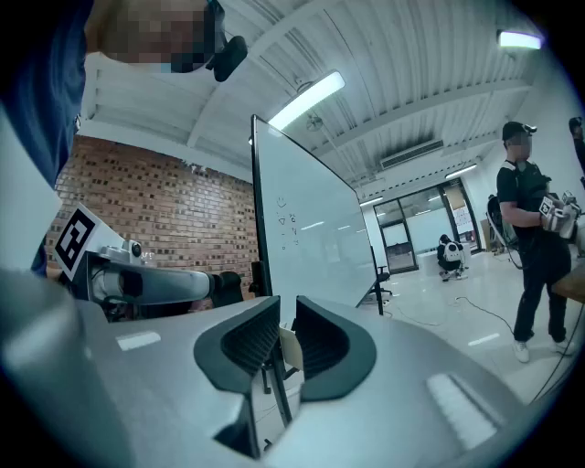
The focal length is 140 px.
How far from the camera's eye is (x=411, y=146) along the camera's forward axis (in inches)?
68.47

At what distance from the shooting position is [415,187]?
2888 millimetres

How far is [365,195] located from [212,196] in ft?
11.358

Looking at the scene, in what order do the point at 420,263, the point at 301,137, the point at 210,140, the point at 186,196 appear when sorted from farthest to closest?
the point at 420,263 → the point at 301,137 → the point at 210,140 → the point at 186,196

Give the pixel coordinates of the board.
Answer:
(306, 228)

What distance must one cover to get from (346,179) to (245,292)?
2755mm

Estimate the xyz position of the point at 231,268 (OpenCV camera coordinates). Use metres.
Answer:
(-0.631, 0.395, 1.329)

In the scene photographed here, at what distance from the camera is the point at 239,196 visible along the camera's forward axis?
64.02 inches

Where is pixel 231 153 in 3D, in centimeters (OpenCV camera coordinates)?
(-80.4, -101.2, 159.2)

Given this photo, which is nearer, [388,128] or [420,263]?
[388,128]

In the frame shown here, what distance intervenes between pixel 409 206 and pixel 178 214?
4679 mm

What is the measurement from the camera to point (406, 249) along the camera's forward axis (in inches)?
122.18

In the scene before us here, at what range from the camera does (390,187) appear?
3275 mm

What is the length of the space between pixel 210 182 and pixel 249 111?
859 mm

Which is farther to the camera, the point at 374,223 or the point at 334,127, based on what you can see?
the point at 374,223

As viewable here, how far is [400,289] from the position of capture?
2.132m

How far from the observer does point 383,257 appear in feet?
10.864

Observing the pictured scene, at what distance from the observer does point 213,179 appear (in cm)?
137.9
